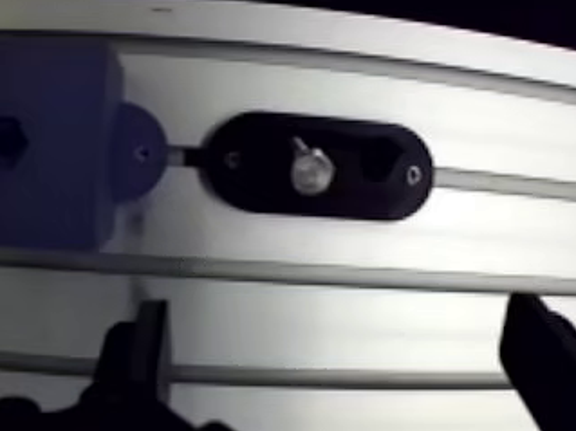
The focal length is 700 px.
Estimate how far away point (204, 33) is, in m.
0.307
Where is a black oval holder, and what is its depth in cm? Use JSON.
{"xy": [320, 165], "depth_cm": 26.3}
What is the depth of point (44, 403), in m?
0.317
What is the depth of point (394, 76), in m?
0.315
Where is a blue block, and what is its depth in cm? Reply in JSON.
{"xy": [6, 141], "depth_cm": 23.8}
